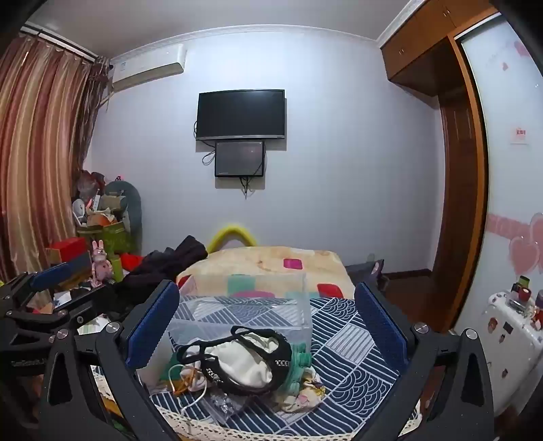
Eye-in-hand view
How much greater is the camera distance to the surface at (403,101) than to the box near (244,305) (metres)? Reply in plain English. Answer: Measured from the camera, the surface at (403,101) sits behind the box near (244,305) by 1.05 meters.
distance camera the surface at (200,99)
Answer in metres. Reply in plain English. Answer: The scene depth at the surface at (200,99) is 1.48 meters.
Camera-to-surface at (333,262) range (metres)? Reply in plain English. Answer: The distance between the camera and the surface at (333,262) comes out to 0.96 meters.
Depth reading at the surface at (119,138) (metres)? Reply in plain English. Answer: Seen from the camera, the surface at (119,138) lies at a depth of 1.60 meters.
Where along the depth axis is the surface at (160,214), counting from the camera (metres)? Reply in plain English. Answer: Measured from the camera, the surface at (160,214) is 1.75 meters away.
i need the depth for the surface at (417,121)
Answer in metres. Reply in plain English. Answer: From where the picture was taken, the surface at (417,121) is about 1.52 meters away.
